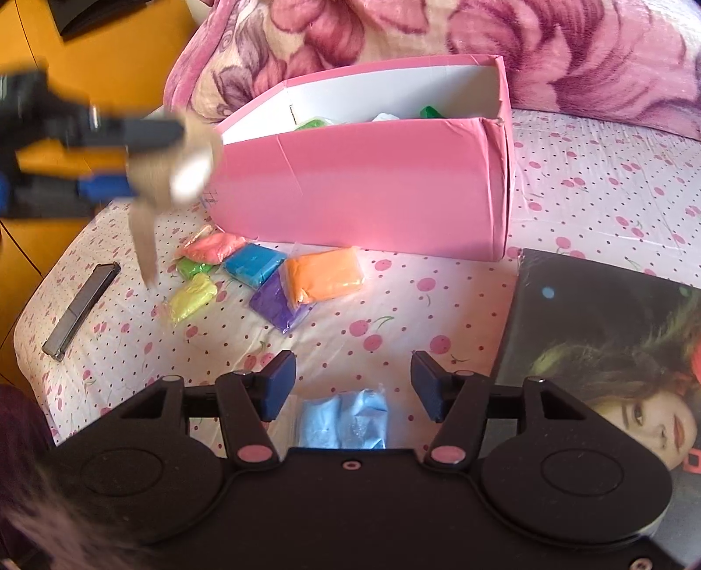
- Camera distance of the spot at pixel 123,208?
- About 55.8 centimetres.
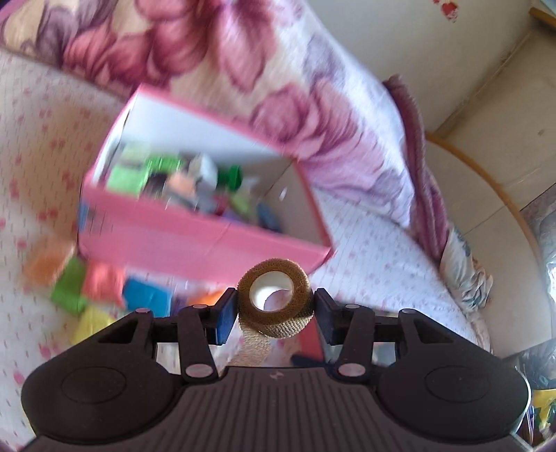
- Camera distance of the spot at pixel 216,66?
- About 39.3 centimetres.
